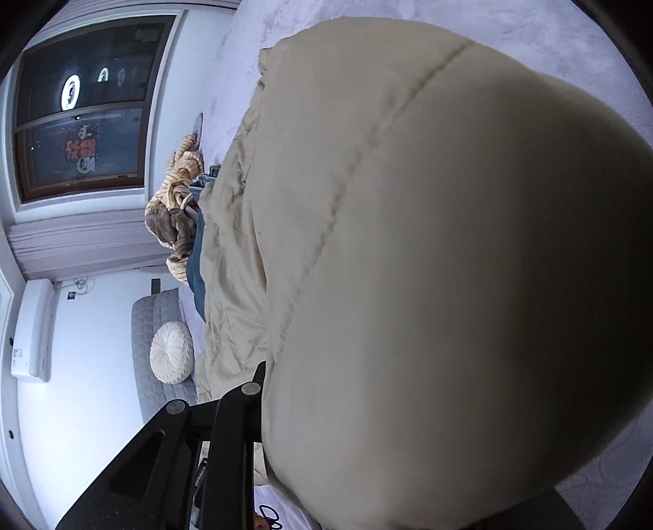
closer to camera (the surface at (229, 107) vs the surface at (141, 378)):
surface at (229, 107)
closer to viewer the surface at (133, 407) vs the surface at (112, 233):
surface at (133, 407)
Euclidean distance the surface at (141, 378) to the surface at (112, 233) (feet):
3.9
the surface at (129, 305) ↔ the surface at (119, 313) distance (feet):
0.4
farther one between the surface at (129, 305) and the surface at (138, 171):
surface at (129, 305)
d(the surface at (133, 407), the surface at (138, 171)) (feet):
5.6
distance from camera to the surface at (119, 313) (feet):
5.2
